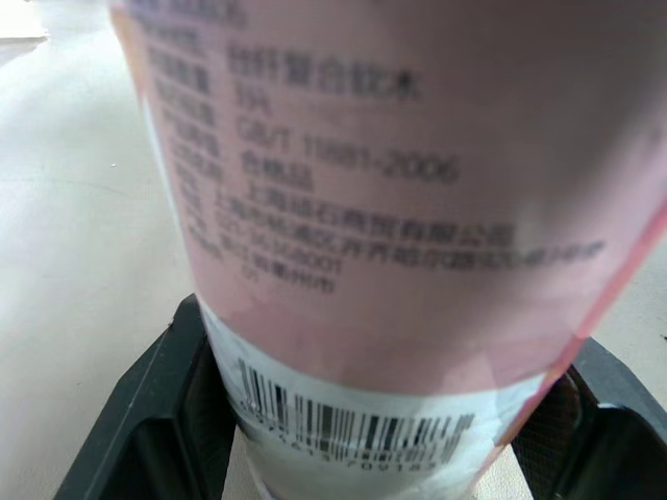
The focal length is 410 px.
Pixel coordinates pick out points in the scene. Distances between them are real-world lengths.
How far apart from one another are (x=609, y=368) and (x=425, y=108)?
53 mm

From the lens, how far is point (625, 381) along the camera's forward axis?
2.37 inches

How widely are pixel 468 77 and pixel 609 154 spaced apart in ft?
0.05

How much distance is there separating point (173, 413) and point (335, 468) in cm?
2.4

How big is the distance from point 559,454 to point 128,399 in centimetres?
6.6

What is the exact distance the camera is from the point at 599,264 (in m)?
0.05

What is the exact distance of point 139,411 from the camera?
2.28 inches

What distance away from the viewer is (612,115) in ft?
0.12

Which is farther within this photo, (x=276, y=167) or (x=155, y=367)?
(x=155, y=367)

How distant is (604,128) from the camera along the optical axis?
37mm

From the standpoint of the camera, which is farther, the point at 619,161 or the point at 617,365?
the point at 617,365

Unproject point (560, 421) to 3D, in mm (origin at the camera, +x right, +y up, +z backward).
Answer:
(35, -27, -63)

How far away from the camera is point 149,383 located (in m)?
0.06

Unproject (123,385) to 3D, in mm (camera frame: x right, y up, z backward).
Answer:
(-32, -20, -61)

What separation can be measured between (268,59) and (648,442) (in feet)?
0.22

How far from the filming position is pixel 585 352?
0.209 ft

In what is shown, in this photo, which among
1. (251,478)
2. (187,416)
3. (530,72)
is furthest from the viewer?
(251,478)

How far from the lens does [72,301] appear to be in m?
0.11

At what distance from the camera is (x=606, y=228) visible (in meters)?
0.04

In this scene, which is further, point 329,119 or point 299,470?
point 299,470

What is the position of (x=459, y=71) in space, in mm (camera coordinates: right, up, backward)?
(10, 15, -34)

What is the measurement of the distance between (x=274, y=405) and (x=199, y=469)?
0.02 metres

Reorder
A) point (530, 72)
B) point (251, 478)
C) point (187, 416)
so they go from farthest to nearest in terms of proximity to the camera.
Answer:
1. point (251, 478)
2. point (187, 416)
3. point (530, 72)
